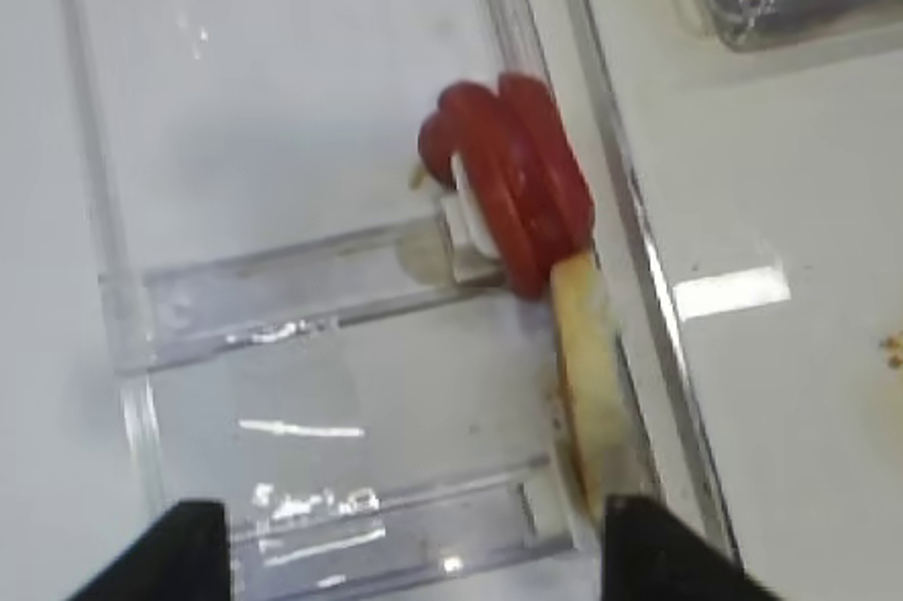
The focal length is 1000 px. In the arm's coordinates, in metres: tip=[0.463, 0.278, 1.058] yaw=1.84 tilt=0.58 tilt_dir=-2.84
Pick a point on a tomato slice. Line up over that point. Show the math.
Tomato slice: at (526, 94)
Going straight down, the gripper lands at: (421, 553)
Error right in the picture ≈ 0.037 m
Error up in the picture ≈ 0.152 m
Picture right, in the arm's axes = (cos(yaw), sin(yaw)) = (cos(1.84), sin(1.84)) = (-0.266, 0.964)
Picture up, in the arm's axes = (-sin(yaw), cos(yaw)) = (-0.964, -0.266)
Move = error right * picture right + error up * picture up = 0.037 * (-0.266, 0.964) + 0.152 * (-0.964, -0.266) = (-0.156, -0.005) m
Goal = tip + move = (0.463, 0.278) + (-0.156, -0.005) = (0.307, 0.273) m
Distance to move = sqrt((-0.156)^2 + (-0.005)^2) = 0.156 m
Already lined up (within 0.02 m)? 0.156 >= 0.02, so no
